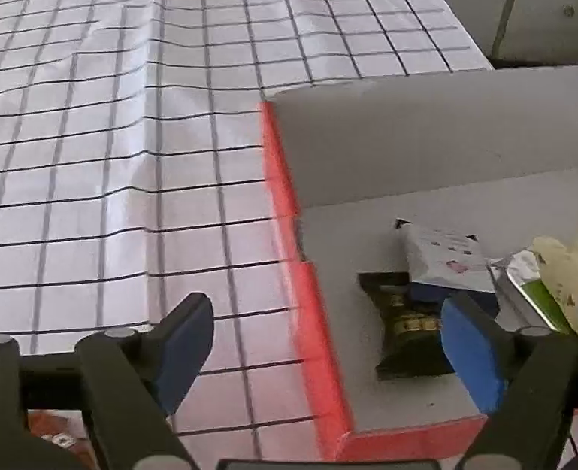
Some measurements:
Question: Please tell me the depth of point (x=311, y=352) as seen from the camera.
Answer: 276mm.

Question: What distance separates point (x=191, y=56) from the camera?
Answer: 527mm.

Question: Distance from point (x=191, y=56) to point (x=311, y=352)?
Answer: 358mm.

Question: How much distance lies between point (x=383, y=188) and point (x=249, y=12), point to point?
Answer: 290mm.

